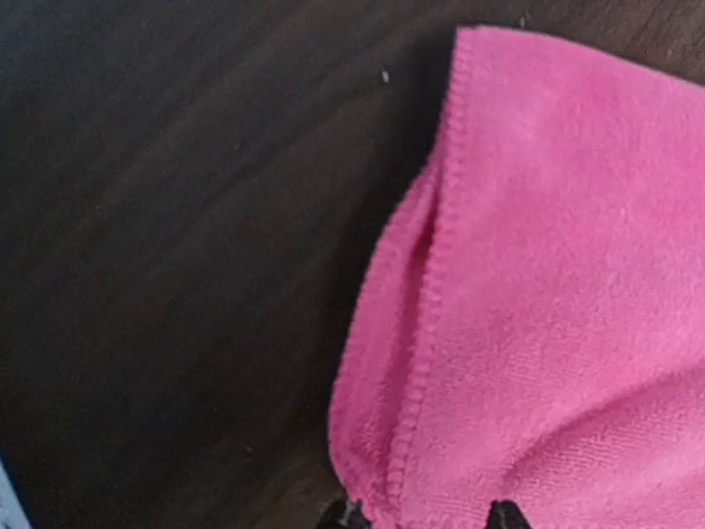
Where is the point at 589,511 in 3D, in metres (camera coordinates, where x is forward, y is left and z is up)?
(0.132, -0.060, -0.065)

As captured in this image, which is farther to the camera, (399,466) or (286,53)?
(286,53)

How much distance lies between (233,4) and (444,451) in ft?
0.527

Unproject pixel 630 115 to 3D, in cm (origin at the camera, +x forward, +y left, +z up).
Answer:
(14.5, -7.8, 4.2)

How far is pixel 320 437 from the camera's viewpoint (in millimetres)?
161

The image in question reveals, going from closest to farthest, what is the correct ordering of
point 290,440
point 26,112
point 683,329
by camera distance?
point 683,329 < point 290,440 < point 26,112

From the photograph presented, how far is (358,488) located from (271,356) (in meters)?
0.045

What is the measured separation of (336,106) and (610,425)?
123mm

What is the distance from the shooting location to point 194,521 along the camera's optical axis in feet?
0.532

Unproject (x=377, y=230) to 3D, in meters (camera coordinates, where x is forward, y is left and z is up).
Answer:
(0.168, -0.007, 0.010)

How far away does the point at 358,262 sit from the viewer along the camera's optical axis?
16.7 cm

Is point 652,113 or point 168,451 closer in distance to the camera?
point 652,113

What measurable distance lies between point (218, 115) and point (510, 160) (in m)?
0.095

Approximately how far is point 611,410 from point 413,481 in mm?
55

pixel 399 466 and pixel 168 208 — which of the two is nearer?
pixel 399 466

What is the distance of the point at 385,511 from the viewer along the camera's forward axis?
14.5 cm

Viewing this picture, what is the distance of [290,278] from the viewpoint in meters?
0.169

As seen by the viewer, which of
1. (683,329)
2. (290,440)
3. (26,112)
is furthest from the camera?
(26,112)

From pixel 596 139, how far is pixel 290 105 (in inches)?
3.71

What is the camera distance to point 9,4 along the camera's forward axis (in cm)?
20.5

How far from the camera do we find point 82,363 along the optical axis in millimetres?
174

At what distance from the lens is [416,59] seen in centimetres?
17.5

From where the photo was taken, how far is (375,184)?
0.558ft
